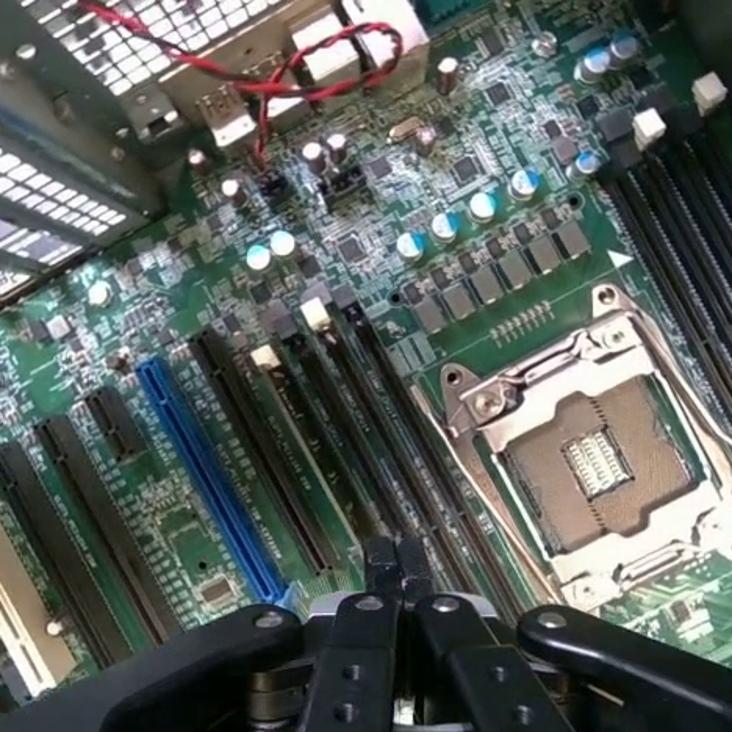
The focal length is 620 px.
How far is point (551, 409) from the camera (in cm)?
19.5
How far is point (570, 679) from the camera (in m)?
0.097
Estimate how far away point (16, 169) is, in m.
0.142
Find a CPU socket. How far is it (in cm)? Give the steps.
Location: (590, 460)
Edges: (515, 516), (697, 397)
Apparent span = sqrt((697 - 515)**2 + (516 - 397)**2) = 217 px
Actual span ~ 7.1 cm
Depth = focal length * actual span / apparent span = 620 * 7.1 / 217 = 20.3 cm
